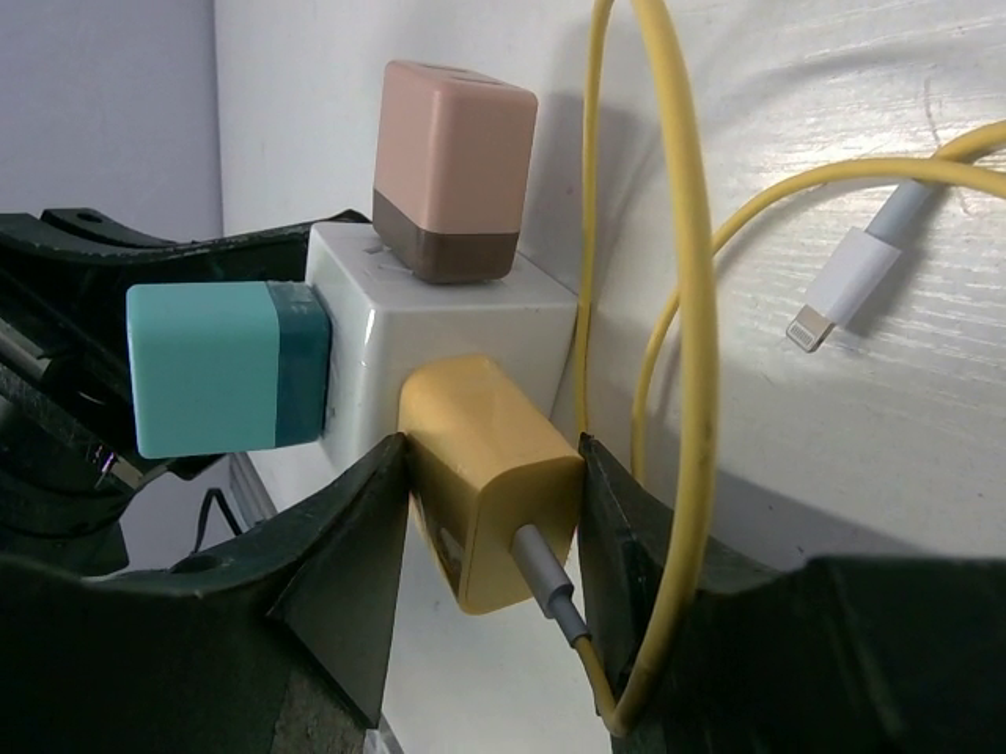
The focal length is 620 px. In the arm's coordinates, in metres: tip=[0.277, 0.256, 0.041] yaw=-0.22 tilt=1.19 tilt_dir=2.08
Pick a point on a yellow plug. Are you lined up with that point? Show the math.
Yellow plug: pixel (489, 520)
Where the gripper would land if lowered straight down: (597, 435)
Offset right in the picture ≈ 0.027 m (measured in the arm's xy plane; from this camera angle, the point appears left of the landing spot)
Offset up in the picture ≈ -0.006 m
Picture right, in the arm's axes = (cos(yaw), sin(yaw)) = (cos(-0.22), sin(-0.22)) = (0.976, -0.218)
Picture up, in the arm's axes = (-sin(yaw), cos(yaw)) = (0.218, 0.976)
Move = offset right · picture right + offset up · picture up = 0.027 · (0.976, -0.218) + (-0.006) · (0.218, 0.976) = (0.025, -0.012) m
Target = tip + move = (0.277, 0.256) + (0.025, -0.012) = (0.302, 0.244) m
Length of the move = √(0.025² + (-0.012)²) = 0.028 m
Lined up (within 0.02 m)? 0.028 ≥ 0.02, so no
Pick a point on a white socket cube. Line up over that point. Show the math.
White socket cube: pixel (458, 322)
Where the gripper would land if lowered straight down: (597, 435)
Offset right in the picture ≈ -0.004 m
Offset up in the picture ≈ 0.031 m
Picture right, in the arm's axes = (cos(yaw), sin(yaw)) = (cos(-0.22), sin(-0.22)) = (0.976, -0.218)
Picture up, in the arm's axes = (-sin(yaw), cos(yaw)) = (0.218, 0.976)
Move = offset right · picture right + offset up · picture up = -0.004 · (0.976, -0.218) + 0.031 · (0.218, 0.976) = (0.003, 0.031) m
Target = tip + move = (0.277, 0.256) + (0.003, 0.031) = (0.280, 0.287) m
Length of the move = √(0.003² + 0.031²) = 0.031 m
Lined up to begin with (within 0.02 m)? 0.031 ≥ 0.02, so no
